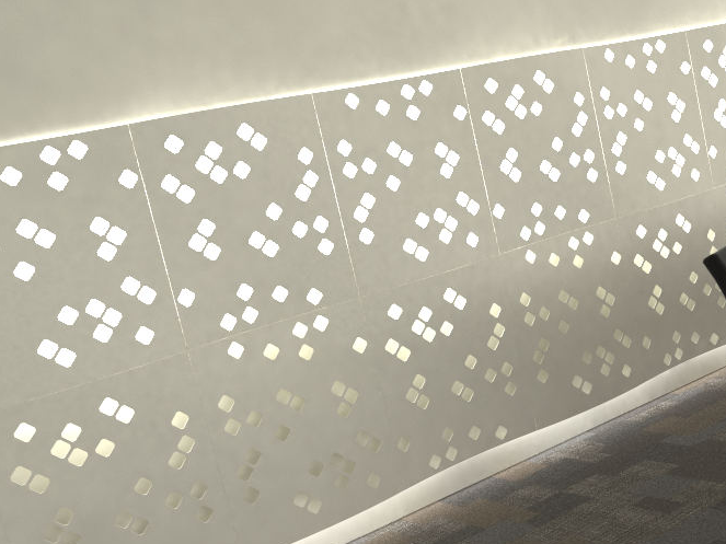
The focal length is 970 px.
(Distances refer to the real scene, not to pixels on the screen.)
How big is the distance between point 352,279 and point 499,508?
87 centimetres

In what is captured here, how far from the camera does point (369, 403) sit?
309cm

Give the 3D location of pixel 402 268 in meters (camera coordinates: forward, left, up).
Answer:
(3.16, -0.13, 0.01)

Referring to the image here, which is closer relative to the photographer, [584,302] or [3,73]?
[3,73]

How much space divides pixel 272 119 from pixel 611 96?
1.47 m

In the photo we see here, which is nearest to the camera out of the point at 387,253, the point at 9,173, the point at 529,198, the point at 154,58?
the point at 9,173

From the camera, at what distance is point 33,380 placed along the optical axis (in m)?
2.54

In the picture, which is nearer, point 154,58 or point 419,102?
point 154,58

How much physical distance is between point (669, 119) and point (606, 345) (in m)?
0.97

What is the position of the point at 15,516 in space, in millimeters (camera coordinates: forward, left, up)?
(2511, 896, -631)

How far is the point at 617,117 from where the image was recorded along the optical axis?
3727 millimetres

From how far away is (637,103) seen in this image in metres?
3.80

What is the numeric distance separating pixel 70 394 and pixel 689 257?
2.51 m

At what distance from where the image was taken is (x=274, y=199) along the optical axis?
9.65 ft

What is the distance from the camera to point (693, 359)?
3995 millimetres

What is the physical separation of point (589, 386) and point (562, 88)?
1.13m

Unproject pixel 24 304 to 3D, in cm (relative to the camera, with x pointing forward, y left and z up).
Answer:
(254, 88, -9)

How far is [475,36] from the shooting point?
3454 mm

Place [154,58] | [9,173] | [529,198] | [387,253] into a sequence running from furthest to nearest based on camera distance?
[529,198], [387,253], [154,58], [9,173]

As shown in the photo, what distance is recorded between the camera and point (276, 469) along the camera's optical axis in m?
2.90

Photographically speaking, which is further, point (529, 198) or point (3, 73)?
point (529, 198)

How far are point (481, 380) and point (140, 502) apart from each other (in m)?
1.24

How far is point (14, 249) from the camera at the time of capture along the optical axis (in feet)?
8.37
